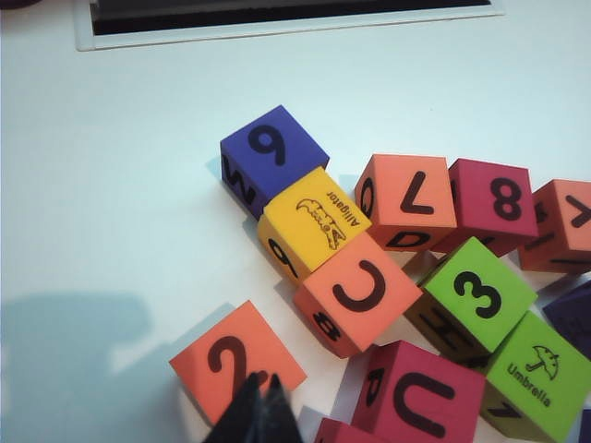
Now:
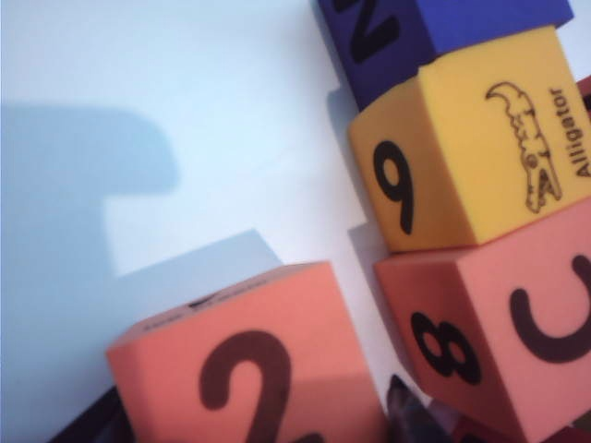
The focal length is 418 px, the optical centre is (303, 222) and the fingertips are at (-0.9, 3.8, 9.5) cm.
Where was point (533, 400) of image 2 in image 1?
[357, 331]
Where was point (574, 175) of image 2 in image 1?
[350, 226]
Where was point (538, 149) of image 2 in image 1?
[328, 221]
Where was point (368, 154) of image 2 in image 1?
[268, 246]
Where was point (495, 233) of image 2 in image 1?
[318, 264]
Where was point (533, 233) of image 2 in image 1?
[336, 258]
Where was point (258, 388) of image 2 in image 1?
[233, 359]
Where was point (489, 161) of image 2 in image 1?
[306, 235]
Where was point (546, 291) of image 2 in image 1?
[349, 281]
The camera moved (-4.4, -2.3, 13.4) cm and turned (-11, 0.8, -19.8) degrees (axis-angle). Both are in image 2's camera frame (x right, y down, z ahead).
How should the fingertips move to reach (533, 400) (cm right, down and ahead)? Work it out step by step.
Same point in image 1: (357, 331)
Lens distortion: small
With the camera's turn undone = (357, 331) rotated by (11, -0.8, 19.8) degrees = (324, 260)
Disparity in x = 324 - 533 = -209 px
Pixels from centre = 324 - 303 = 21 px
Depth = (focal length * move right - pixels from centre * move ahead) / disparity = (418 * (-4.4) - 21 * 13.4) / (-209) = (-1839.2 - 281.4) / (-209) = -2120.6 / (-209) = 10.1 cm
Right of the camera = (x - centre x) * depth / focal length = (533 - 303) * 10.1 / 418 = 5.6 cm
Down from the camera = (y - centre y) * depth / focal length = (400 - 222) * 10.1 / 418 = 4.3 cm
Offset = (right, down, depth) - fingertips = (5.6, 4.3, 10.1) - (-0.9, 3.8, 9.5) = (6.5, 0.5, 0.6) cm
Between the fingers? no
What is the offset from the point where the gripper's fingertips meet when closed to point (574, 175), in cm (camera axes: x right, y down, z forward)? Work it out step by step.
Same point in image 1: (350, 226)
Lens distortion: small
With the camera's turn undone = (350, 226) rotated by (11, -0.8, 19.8) degrees = (354, 162)
Disparity in x = 354 - 574 = -220 px
Pixels from centre = 354 - 303 = 51 px
Depth = (focal length * move right - pixels from centre * move ahead) / disparity = (418 * (-4.4) - 51 * 13.4) / (-220) = (-1839.2 - 683.4) / (-220) = -2522.6 / (-220) = 11.5 cm
Right of the camera = (x - centre x) * depth / focal length = (574 - 303) * 11.5 / 418 = 7.5 cm
Down from the camera = (y - centre y) * depth / focal length = (175 - 222) * 11.5 / 418 = -1.3 cm
Offset = (right, down, depth) - fingertips = (7.5, -1.3, 11.5) - (-0.9, 3.8, 9.5) = (8.4, -5.1, 2.0) cm
Between the fingers? no
